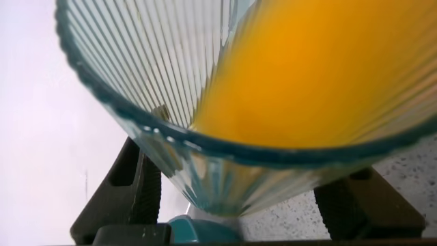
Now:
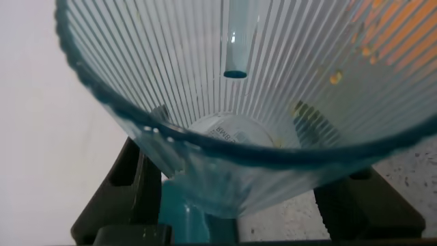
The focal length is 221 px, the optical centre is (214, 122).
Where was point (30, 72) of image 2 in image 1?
[18, 136]
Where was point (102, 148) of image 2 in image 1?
hidden
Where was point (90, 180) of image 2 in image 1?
hidden
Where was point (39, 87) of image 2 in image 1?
[30, 149]
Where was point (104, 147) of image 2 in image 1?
hidden
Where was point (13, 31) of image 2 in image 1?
out of view
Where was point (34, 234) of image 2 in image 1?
out of view
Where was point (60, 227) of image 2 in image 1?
out of view
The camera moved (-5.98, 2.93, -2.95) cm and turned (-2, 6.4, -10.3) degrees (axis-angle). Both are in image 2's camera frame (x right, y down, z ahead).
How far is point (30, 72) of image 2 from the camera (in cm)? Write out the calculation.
In image 1: (18, 136)
Lens distortion: small
Without the rotation = (18, 136) rotated by (2, -6.4, 10.3) degrees = (-30, 88)
Shift in x = -30 - 30 = -60 px
Pixels from centre = -30 - 214 = -244 px
Depth = (focal length * move right - pixels from centre * move ahead) / shift = (221 * (-5.98) - (-244) * (-2.95)) / (-60) = (-1321.58 - 719.8) / (-60) = -2041.38 / (-60) = 34.0 cm
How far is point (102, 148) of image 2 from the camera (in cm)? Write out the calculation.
In image 1: hidden, so can't triangulate
Estimated depth: about 43.4 cm
